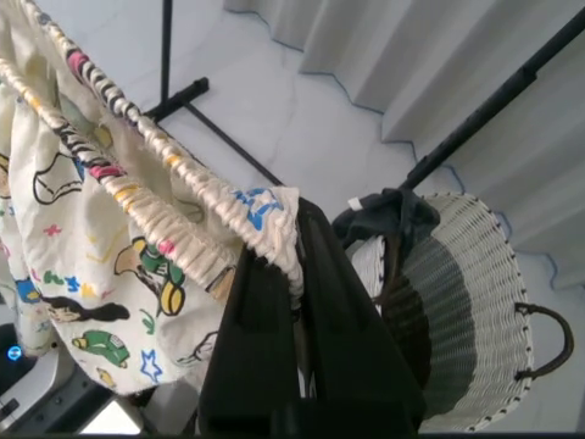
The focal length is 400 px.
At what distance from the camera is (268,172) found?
1.26m

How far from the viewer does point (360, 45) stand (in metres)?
1.41

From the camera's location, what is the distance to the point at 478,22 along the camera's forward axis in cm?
110.5

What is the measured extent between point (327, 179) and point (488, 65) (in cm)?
56.3

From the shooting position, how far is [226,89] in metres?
1.38

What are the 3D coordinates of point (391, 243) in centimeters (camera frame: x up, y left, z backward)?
(-4.1, -16.7, -69.2)

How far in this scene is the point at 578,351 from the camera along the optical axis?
52.57 inches

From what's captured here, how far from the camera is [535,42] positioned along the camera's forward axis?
1065 millimetres

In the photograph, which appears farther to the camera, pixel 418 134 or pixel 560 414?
pixel 418 134

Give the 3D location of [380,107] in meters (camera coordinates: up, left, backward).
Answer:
(0.417, -0.325, -1.513)

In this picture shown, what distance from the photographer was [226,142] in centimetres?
127.1

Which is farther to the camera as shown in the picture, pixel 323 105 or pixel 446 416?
pixel 323 105

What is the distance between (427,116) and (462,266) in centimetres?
62.7

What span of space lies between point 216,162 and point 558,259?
1.19 m

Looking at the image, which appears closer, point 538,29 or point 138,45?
point 538,29

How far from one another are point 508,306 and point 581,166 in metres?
0.66

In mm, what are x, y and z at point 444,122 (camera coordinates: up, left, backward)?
(321, -498, -1359)

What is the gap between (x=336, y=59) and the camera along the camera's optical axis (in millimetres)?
1489

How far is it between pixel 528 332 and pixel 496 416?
17.6cm

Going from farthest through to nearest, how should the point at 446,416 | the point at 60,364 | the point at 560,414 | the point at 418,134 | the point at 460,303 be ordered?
1. the point at 418,134
2. the point at 560,414
3. the point at 460,303
4. the point at 446,416
5. the point at 60,364

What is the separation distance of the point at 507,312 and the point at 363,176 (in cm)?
70.2

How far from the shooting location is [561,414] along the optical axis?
3.968 ft

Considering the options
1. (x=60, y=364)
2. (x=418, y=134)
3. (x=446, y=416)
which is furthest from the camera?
(x=418, y=134)
